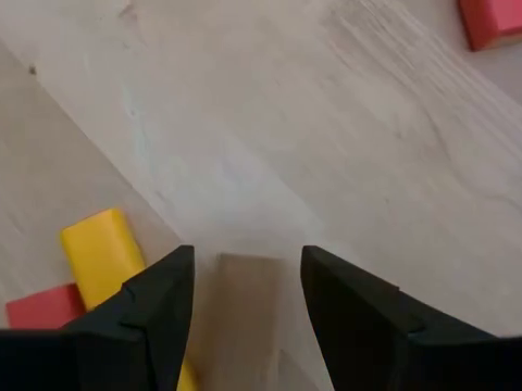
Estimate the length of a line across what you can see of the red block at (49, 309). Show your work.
Real size ≈ 2.6 cm
Endpoints: (8, 322), (80, 300)
Size in pixels = √((80 − 8)² + (322 − 300)²) = 75 px
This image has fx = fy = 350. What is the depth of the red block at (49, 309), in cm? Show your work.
Depth = focal length × real size ÷ size in pixels = 350 × 2.6 ÷ 75 = 12.1 cm
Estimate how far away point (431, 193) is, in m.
0.140
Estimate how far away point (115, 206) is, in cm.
14.5
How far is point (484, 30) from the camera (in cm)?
14.1
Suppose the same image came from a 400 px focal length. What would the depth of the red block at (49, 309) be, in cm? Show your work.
Depth = focal length × real size ÷ size in pixels = 400 × 2.6 ÷ 75 = 13.9 cm
